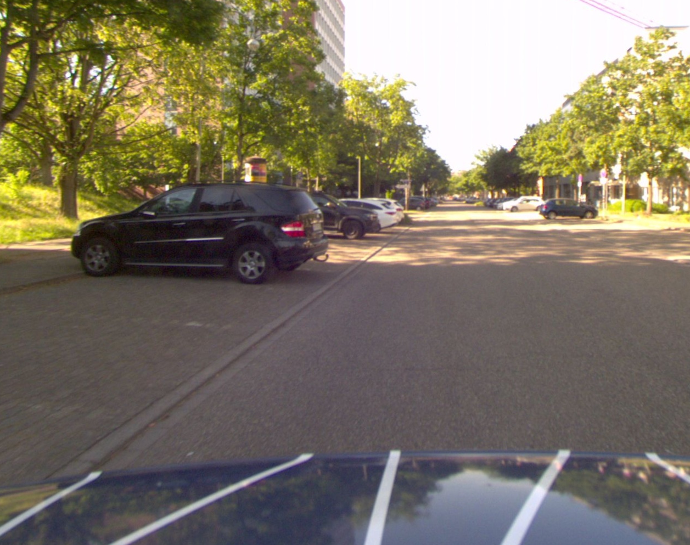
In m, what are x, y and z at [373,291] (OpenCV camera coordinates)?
(0.57, 0.32, 9.16)

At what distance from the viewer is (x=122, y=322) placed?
269 inches

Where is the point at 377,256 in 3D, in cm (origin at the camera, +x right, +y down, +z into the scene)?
(102, -48, 1417)

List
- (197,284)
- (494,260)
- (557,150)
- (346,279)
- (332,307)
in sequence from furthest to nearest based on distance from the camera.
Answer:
(557,150)
(494,260)
(346,279)
(197,284)
(332,307)

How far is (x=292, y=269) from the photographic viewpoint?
342 inches

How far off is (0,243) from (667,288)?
1691cm

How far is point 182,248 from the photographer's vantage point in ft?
29.3

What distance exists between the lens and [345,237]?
58.0 ft

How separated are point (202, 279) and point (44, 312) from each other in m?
3.02

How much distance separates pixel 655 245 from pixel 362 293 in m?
12.2

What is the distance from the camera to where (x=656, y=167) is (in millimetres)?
28468

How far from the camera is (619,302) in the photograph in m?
7.48

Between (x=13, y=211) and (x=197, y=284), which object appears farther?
(x=13, y=211)

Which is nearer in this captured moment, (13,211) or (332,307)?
(332,307)

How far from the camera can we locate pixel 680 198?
35.9 meters

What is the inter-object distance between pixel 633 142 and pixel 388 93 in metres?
15.8

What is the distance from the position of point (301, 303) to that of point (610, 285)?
565 cm

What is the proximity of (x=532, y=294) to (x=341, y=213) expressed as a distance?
33.2 feet

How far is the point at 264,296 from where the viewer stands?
8579 mm

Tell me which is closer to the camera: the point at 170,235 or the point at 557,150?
the point at 170,235

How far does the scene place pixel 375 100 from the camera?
97.3 feet

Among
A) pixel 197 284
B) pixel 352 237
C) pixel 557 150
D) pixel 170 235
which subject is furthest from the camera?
pixel 557 150

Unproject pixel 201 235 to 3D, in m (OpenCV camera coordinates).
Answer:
(-2.42, -0.68, 8.93)
